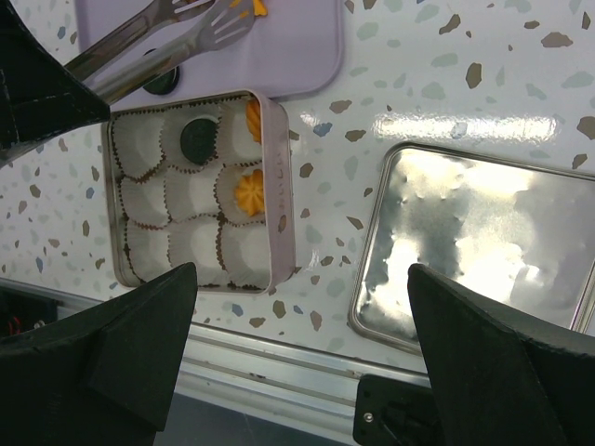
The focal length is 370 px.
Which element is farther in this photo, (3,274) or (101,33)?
(3,274)

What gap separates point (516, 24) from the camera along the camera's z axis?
0.29 m

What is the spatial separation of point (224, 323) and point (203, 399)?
0.318 feet

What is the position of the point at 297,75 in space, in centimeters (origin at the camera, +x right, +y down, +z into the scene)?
(-0.8, -14.6, 34.8)

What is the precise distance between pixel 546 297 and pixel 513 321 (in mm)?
265

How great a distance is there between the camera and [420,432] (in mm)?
328

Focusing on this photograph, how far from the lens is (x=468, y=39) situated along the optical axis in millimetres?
301

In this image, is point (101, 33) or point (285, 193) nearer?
point (285, 193)

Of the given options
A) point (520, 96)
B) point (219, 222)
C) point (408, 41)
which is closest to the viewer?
point (520, 96)

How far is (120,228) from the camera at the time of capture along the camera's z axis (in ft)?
1.29

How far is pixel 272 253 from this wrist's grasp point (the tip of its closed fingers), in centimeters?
17.5

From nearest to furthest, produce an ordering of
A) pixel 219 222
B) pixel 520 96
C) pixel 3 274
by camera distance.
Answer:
1. pixel 520 96
2. pixel 219 222
3. pixel 3 274

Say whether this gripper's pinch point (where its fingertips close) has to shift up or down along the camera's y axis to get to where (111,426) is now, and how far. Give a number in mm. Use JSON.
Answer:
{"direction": "down", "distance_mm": 28}

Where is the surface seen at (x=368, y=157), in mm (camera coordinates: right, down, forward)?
(59, -66, 337)

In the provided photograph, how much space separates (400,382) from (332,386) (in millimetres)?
69

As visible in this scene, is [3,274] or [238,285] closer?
[238,285]

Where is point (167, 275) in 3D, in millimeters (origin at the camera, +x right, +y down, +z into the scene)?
(-47, 16, 125)

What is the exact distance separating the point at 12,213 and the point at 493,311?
609mm

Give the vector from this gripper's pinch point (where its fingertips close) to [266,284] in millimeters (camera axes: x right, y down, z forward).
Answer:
(-36, 37, 210)

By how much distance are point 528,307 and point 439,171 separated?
137mm

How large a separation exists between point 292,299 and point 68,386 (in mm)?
312

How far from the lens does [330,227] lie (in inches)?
13.98

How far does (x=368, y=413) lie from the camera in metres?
0.35

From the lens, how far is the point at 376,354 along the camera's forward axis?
1.158 feet

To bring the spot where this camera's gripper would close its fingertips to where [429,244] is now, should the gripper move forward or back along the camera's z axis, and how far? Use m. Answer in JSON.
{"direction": "forward", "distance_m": 0.178}

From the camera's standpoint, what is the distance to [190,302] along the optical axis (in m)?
0.14

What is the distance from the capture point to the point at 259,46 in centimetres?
35.7
